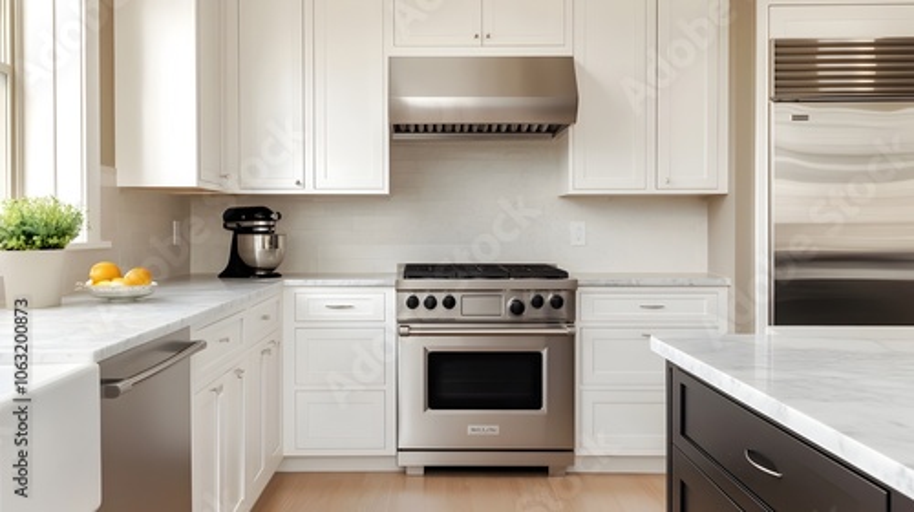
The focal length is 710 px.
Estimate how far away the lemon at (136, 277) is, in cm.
231.4
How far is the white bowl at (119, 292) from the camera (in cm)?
225.0
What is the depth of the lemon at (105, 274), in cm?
229.5
